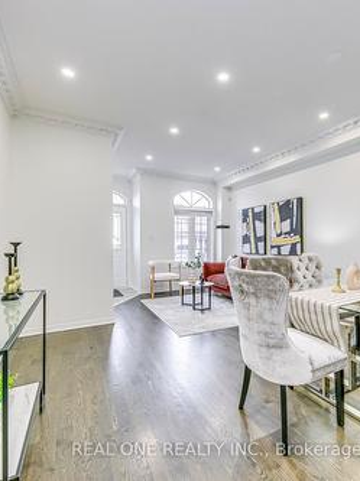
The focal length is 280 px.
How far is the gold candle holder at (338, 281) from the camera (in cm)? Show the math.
Endpoints: (339, 267), (339, 293)
Physical size ≈ 21.4 cm
Apparent size = 293 - 267 = 26 px
Distance from the camera = focal length * physical size / apparent size = 280 * 21.4 / 26 = 230.5 cm
